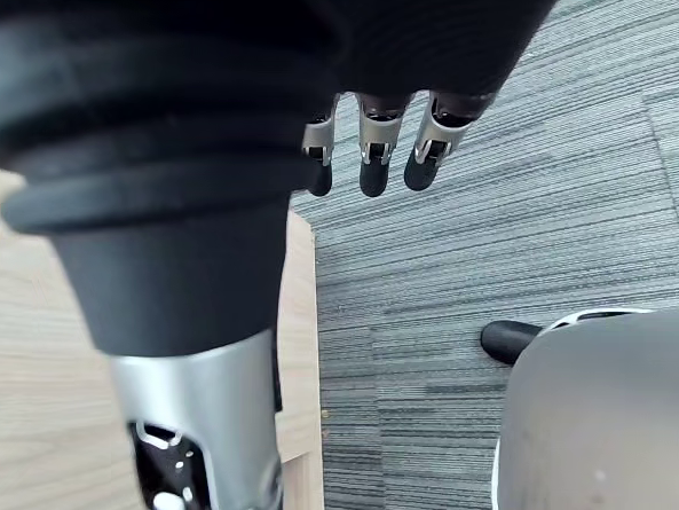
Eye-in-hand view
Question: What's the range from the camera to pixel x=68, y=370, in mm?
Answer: I'd estimate 276mm.

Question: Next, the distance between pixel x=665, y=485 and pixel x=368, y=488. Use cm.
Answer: It comes to 56.4cm.

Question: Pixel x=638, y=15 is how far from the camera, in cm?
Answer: Its depth is about 58.3cm.

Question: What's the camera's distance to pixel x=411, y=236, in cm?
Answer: It's roughly 66.5cm from the lens.

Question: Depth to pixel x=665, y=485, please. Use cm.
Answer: Pixel x=665, y=485 sits about 12.1cm away.

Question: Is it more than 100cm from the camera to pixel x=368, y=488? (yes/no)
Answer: No

